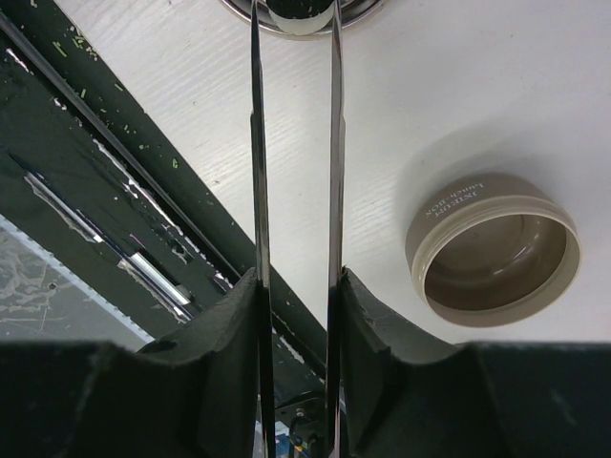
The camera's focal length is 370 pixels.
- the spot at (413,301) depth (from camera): 35 cm
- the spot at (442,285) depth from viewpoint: 32 cm
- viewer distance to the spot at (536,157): 27 cm
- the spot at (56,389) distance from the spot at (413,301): 35 cm
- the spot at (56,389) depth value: 3 cm
